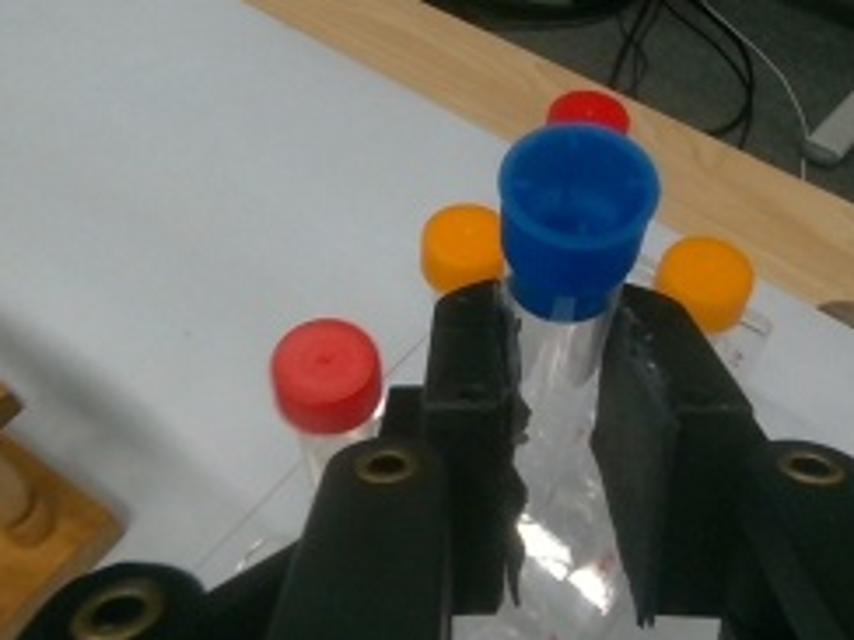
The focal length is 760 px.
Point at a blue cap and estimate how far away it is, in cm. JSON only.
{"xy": [579, 183], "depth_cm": 7.1}
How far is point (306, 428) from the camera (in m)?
0.143
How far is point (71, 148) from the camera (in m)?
0.372
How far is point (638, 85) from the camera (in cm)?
146.7
